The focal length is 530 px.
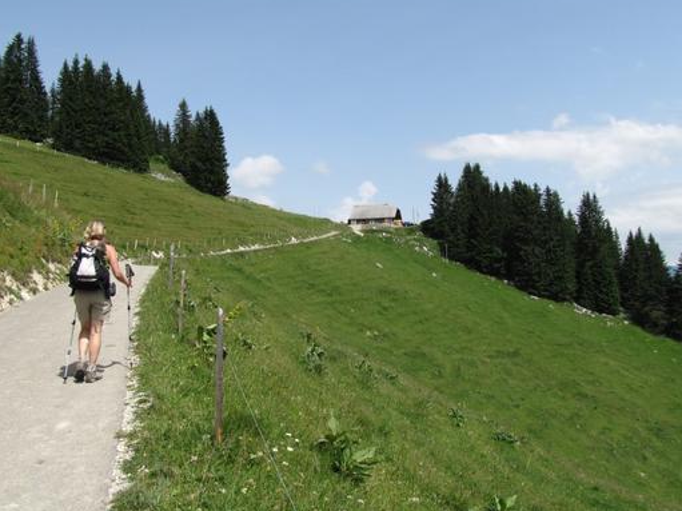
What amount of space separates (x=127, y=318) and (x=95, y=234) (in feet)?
24.7

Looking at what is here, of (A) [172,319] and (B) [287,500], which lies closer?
(B) [287,500]

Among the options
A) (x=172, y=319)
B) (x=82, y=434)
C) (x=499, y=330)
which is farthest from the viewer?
(x=499, y=330)

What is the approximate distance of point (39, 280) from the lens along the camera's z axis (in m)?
22.6

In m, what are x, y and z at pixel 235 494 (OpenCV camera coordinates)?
(-1.27, 2.87, 6.51)

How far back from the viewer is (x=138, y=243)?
5103 centimetres

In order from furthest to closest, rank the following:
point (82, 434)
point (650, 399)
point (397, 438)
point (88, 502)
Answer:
point (650, 399) > point (397, 438) > point (82, 434) > point (88, 502)

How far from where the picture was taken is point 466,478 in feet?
44.4

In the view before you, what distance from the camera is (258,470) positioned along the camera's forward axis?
7.18 meters

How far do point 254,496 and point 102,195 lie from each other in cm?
7651

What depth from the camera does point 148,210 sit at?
248 ft

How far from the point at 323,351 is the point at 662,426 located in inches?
1433

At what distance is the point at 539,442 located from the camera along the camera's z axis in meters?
33.1

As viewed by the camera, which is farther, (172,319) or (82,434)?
(172,319)

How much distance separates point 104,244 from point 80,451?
489cm

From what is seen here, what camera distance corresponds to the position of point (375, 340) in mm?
45966

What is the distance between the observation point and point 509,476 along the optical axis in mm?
15988

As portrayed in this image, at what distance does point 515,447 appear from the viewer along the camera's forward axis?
2069cm

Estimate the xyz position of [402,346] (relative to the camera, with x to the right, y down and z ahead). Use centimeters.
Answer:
(530, 783, 4627)

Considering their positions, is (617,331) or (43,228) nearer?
(43,228)

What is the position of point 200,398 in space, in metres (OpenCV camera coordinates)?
(-2.48, 2.52, 9.49)

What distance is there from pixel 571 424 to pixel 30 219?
3679cm

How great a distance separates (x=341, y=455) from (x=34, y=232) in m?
22.2
